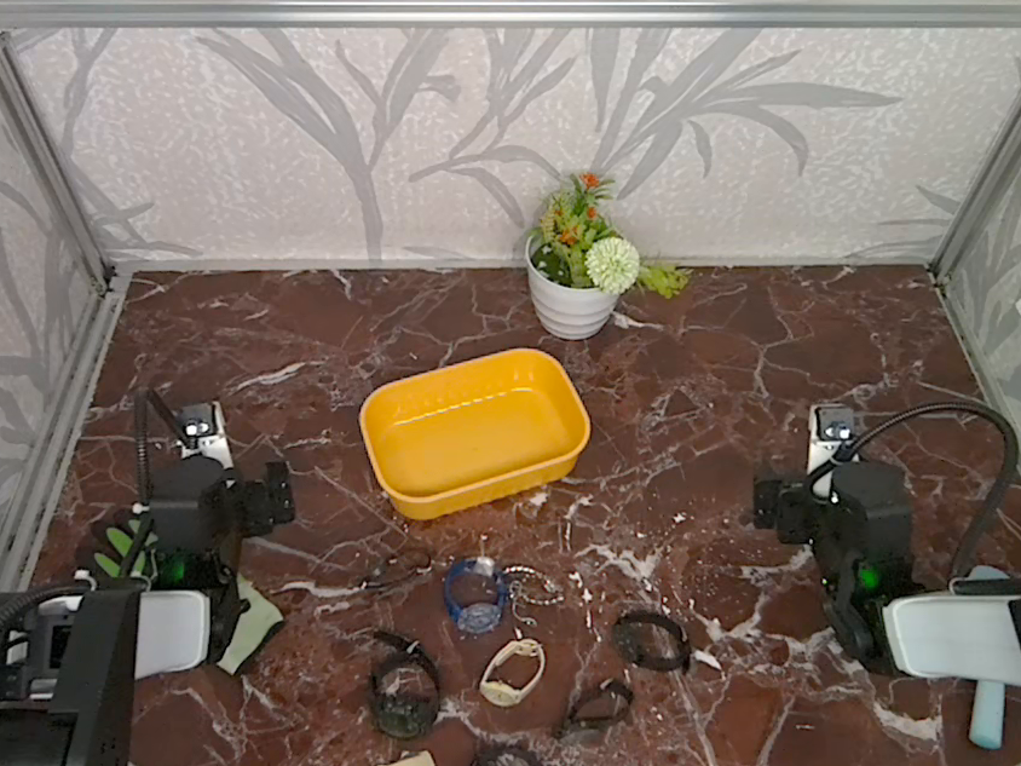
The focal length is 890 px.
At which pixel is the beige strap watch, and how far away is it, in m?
(518, 662), 0.883 m
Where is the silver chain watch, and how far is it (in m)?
(536, 588), 0.928 m
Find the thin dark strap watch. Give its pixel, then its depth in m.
(604, 707), 0.856 m
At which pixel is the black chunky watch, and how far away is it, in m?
(403, 685), 0.870 m
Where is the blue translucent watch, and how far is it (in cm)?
(473, 618), 89.0 cm
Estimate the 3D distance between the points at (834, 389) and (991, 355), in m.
0.253
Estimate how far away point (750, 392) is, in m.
1.096
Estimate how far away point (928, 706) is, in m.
0.862
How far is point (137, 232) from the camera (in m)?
1.226
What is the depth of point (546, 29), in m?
1.008
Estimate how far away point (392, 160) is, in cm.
113.8
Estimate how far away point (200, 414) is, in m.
0.826
